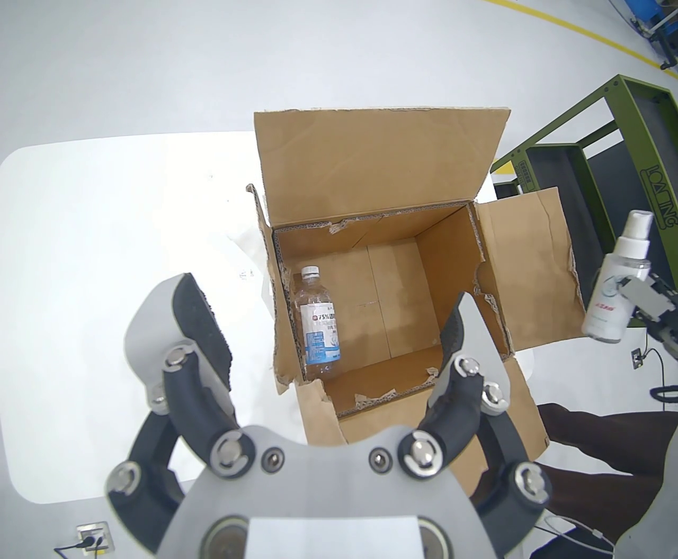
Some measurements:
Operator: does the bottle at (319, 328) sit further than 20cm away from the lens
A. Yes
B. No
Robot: A
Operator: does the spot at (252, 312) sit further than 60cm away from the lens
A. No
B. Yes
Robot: A
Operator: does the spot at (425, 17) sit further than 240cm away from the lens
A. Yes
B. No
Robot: B
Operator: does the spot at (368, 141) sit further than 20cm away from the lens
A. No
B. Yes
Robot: B
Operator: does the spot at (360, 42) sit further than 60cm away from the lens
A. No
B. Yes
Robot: B
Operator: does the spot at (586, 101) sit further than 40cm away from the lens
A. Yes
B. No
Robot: A
